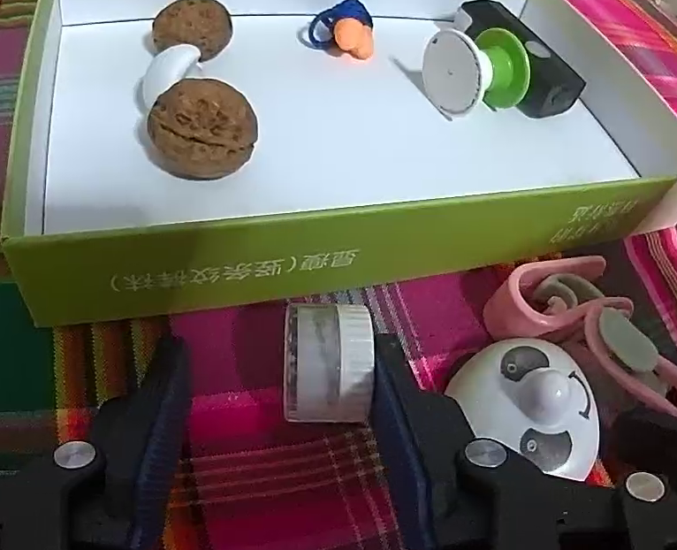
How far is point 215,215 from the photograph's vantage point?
0.501 ft

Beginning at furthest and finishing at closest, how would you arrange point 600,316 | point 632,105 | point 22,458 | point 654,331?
1. point 632,105
2. point 654,331
3. point 600,316
4. point 22,458

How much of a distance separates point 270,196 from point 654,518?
0.132 m

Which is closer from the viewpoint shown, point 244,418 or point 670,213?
point 244,418

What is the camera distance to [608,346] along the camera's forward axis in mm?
132

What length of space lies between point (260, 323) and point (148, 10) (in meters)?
0.146

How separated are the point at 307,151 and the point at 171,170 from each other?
0.046 metres

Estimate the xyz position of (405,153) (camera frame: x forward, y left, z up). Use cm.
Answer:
(18.7, -2.4, 4.2)

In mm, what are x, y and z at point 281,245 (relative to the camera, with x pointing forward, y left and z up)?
(119, 12, 6)

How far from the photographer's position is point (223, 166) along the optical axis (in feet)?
0.492

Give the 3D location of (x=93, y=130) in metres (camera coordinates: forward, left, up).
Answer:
(0.160, 0.080, 0.046)

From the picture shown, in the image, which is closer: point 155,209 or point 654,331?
point 155,209

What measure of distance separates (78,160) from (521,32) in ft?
0.634

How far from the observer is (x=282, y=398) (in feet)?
0.425

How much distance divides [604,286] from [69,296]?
0.545 feet

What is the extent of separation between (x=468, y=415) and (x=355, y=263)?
47 mm

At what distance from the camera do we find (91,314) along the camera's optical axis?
0.121 m

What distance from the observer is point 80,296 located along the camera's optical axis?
113 mm

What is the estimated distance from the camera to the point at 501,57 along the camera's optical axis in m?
0.195

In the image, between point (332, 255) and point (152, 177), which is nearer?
point (332, 255)

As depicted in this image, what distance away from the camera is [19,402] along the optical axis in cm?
11.1

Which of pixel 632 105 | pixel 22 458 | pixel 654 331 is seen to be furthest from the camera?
pixel 632 105

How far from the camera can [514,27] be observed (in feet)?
0.720
